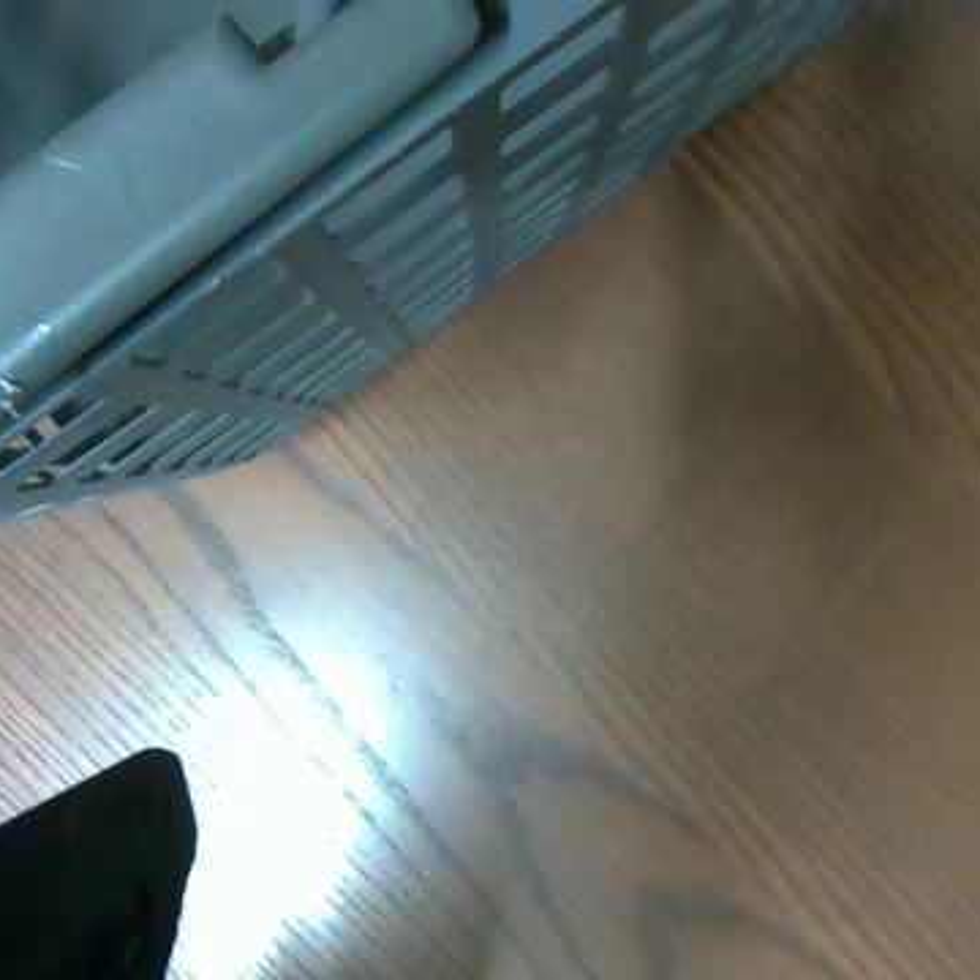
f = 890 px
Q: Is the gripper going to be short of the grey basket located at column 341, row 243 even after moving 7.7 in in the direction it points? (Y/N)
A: N.
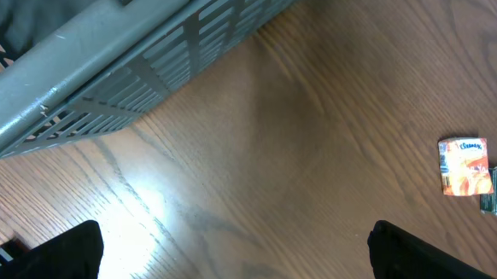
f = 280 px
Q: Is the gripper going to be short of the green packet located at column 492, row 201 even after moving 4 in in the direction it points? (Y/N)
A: Y.
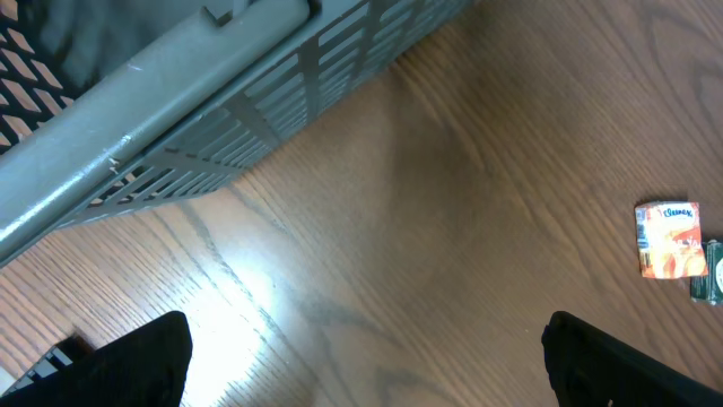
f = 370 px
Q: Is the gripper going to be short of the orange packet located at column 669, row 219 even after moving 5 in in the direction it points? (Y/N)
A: Y.
